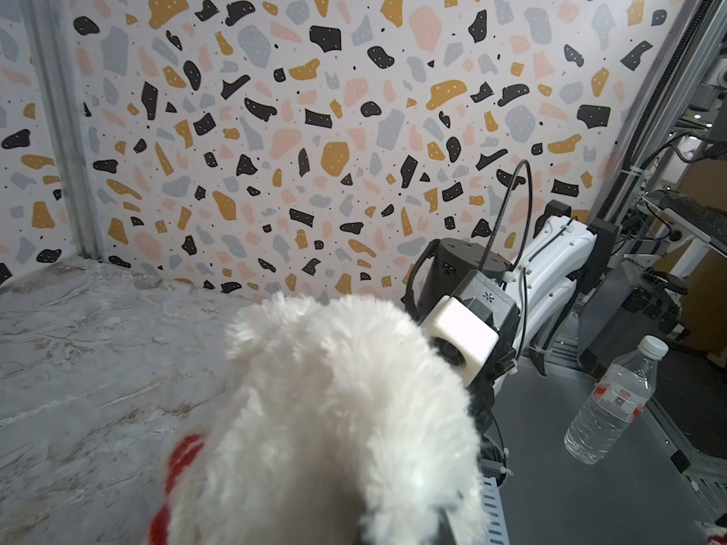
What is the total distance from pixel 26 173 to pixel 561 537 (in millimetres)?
1023

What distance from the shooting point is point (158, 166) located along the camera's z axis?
2.419 feet

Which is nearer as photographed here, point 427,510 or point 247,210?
point 427,510

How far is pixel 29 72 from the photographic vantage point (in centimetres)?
64.9

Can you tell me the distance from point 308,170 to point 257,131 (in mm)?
114

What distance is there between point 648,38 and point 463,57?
1.035ft

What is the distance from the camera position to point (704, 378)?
0.843m

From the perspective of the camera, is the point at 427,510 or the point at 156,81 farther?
the point at 156,81

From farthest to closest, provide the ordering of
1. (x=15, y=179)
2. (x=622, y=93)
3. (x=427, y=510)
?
(x=15, y=179) > (x=622, y=93) > (x=427, y=510)

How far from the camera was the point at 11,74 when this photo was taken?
0.625m

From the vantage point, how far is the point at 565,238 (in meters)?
0.401

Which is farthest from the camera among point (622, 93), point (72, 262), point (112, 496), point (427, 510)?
point (72, 262)

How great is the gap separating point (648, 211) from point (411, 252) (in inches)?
19.13

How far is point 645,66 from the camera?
562 mm

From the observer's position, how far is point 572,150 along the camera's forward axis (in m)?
0.629

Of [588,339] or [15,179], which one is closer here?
[15,179]

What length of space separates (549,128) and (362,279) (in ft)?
1.569

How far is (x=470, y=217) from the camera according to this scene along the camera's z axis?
704 mm

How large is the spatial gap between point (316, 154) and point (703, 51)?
67.4 centimetres

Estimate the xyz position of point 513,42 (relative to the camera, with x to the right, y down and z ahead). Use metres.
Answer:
(0.270, -0.380, 0.590)

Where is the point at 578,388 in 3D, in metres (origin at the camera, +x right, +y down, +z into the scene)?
(0.487, 0.246, 0.695)

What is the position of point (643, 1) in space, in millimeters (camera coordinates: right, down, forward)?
(468, -421, 534)

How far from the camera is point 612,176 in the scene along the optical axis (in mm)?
624
